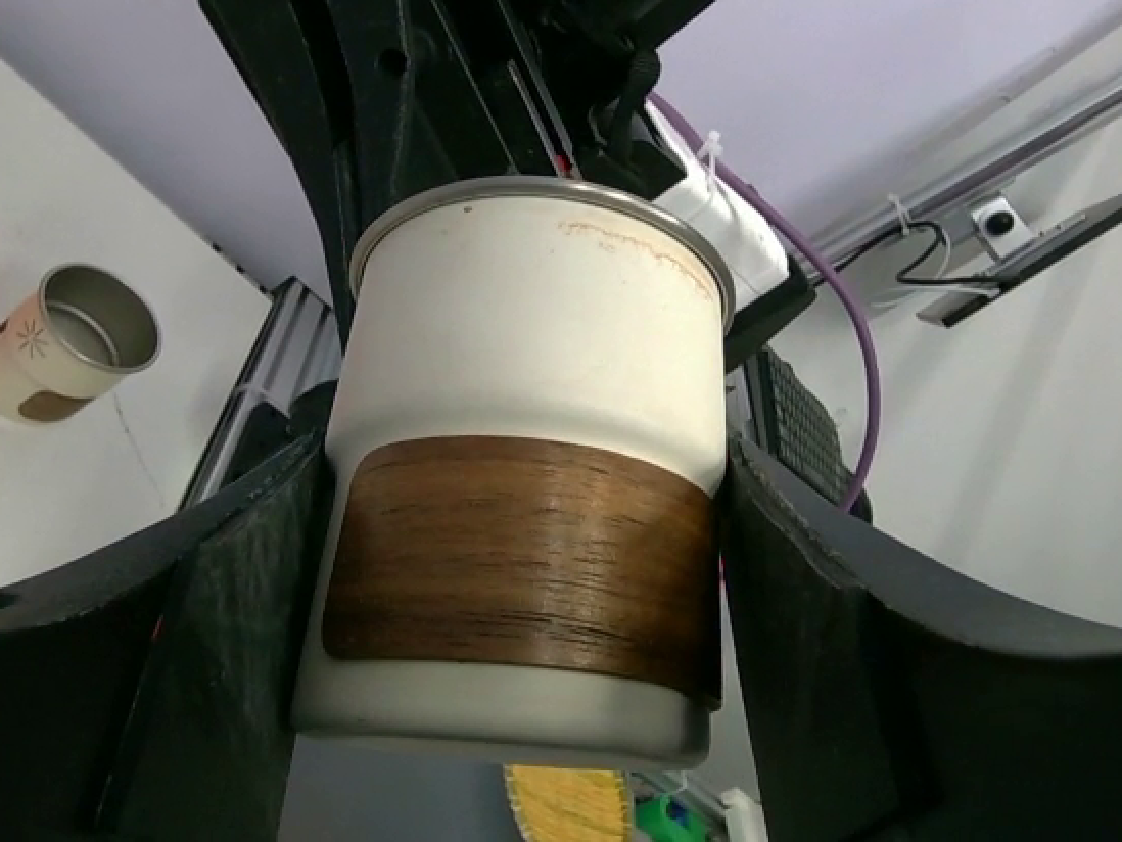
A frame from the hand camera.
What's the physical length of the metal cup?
10.5 cm
